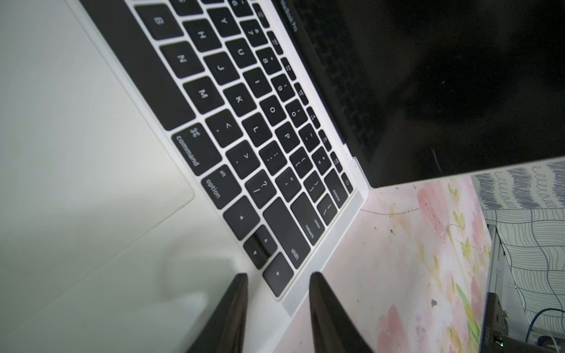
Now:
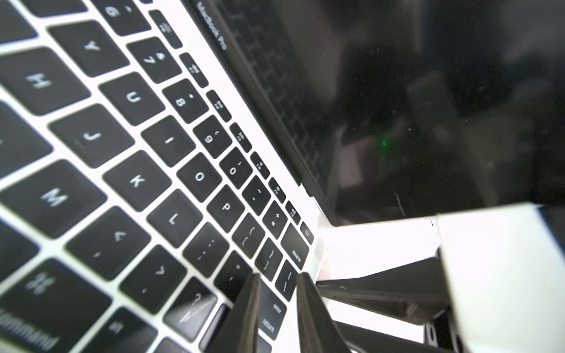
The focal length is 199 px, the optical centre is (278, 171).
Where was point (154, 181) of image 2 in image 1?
[247, 103]
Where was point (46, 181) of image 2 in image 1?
[200, 85]
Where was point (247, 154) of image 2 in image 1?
[304, 107]
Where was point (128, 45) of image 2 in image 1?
[240, 22]
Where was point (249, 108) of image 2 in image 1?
[309, 74]
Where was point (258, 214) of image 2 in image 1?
[309, 150]
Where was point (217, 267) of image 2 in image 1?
[278, 172]
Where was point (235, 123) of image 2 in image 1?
[298, 83]
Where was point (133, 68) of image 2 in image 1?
[242, 35]
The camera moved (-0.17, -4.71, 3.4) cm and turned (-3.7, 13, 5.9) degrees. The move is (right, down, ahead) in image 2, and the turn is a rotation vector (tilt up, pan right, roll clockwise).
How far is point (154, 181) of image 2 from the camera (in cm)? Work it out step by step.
Same point in image 1: (247, 103)
Lens distortion: small
With the camera's turn undone = (247, 103) rotated by (3.7, -13, -5.9) degrees = (188, 89)
Disparity in y = 89 - 181 = -92 px
Pixels from centre = 89 - 171 = -82 px
Depth = (focal length × move down - pixels from centre × move ahead) / disparity = (199 × (-4.71) - (-82) × 3.4) / (-92) = (-937.29 - (-278.8)) / (-92) = -658.49 / (-92) = 7.2 cm
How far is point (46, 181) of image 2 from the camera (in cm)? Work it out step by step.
Same point in image 1: (200, 85)
Lens distortion: small
With the camera's turn undone = (200, 85) rotated by (3.7, -13, -5.9) degrees = (127, 69)
Disparity in y = 69 - 181 = -112 px
Pixels from centre = 69 - 171 = -102 px
Depth = (focal length × move down - pixels from centre × move ahead) / disparity = (199 × (-4.71) - (-102) × 3.4) / (-112) = (-937.29 - (-346.8)) / (-112) = -590.49 / (-112) = 5.3 cm
